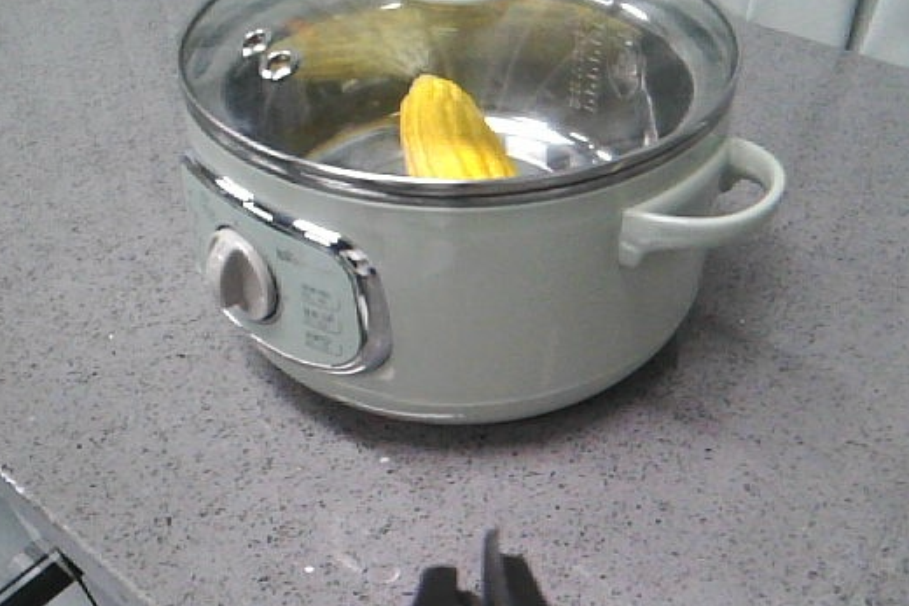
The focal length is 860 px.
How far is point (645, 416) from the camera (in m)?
0.41
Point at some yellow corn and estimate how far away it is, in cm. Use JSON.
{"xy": [450, 142], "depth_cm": 40.6}
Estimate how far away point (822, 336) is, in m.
0.45
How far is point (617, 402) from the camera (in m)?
0.42
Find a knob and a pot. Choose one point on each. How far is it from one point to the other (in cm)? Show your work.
Knob: at (240, 275), depth: about 34.5 cm
Pot: at (418, 299), depth: about 32.2 cm
Gap across the image: about 7.3 cm
Depth gap = 34.5 - 32.2 = 2.3 cm
Distance = sqrt(gap across the image^2 + depth gap^2) = sqrt(7.3^2 + 2.3^2) = 7.7 cm
